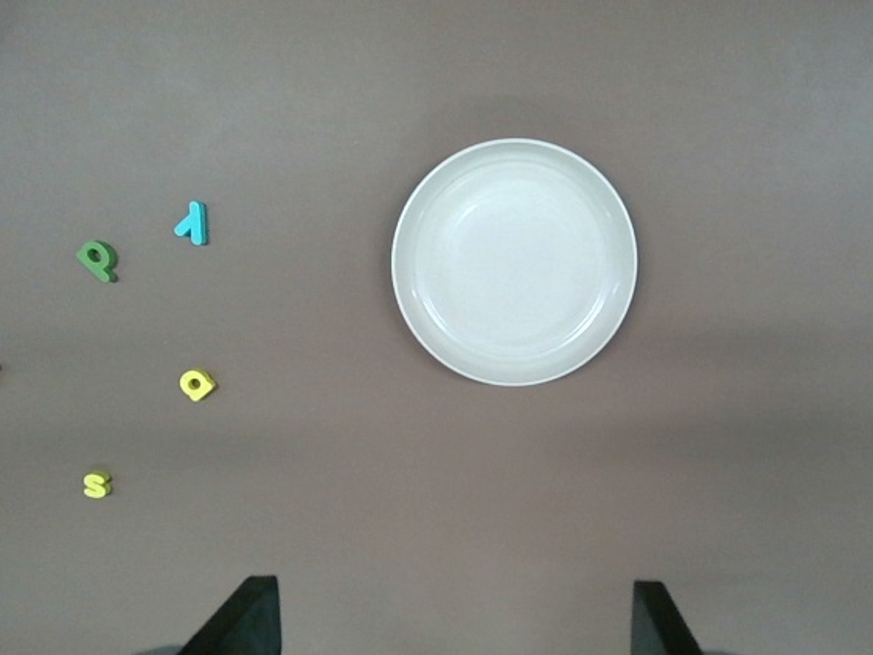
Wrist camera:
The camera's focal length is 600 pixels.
Q1. Should you shift left or right to be lined up with the beige plate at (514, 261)?
A1. Right

Q2. How far into the scene is the beige plate, counting from the camera?
A2. 50.5 cm

Q3. Based on the wrist camera image, which vertical direction must the end effector shift to point directly at the beige plate?
A3. Up

